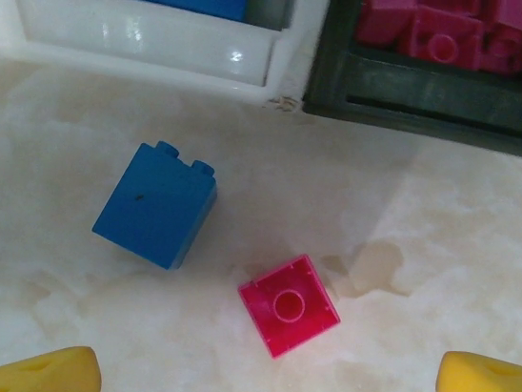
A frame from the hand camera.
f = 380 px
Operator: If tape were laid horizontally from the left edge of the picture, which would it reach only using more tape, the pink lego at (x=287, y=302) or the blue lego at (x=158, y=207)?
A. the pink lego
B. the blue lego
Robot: A. the pink lego
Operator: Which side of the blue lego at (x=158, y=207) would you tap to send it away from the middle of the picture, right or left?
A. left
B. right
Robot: B. right
